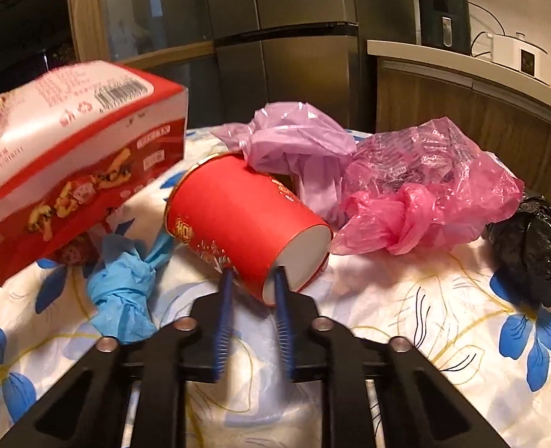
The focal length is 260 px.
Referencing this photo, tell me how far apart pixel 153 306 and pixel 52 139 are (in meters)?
0.11

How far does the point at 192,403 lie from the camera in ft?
0.32

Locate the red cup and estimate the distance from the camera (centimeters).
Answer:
(246,218), 12.0 centimeters

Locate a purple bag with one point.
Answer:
(295, 142)

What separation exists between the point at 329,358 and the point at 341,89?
77.6 cm

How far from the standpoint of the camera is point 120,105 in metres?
0.10

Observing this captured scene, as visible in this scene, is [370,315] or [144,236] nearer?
[370,315]

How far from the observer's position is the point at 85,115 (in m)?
0.09

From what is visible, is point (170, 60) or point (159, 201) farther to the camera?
point (170, 60)

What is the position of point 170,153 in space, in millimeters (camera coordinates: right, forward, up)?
(-67, 152, 46)

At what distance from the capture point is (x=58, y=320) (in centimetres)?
11.8

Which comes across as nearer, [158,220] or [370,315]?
[370,315]

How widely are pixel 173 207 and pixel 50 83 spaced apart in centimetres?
10.4

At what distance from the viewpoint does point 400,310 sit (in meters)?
0.13

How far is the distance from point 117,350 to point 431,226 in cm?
14.0

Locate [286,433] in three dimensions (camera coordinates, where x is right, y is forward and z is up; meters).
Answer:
(0.007, 0.087, -0.093)

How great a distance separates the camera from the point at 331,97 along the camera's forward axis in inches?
28.34

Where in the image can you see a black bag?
(537, 248)

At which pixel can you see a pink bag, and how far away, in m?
(426, 184), 0.128 m

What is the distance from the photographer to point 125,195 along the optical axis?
14.6cm

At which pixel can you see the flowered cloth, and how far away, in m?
[448,324], 0.116 m

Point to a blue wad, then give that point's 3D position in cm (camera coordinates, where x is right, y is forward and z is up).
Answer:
(125, 294), at (-7.7, 11.4, -3.8)

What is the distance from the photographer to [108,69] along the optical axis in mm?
111
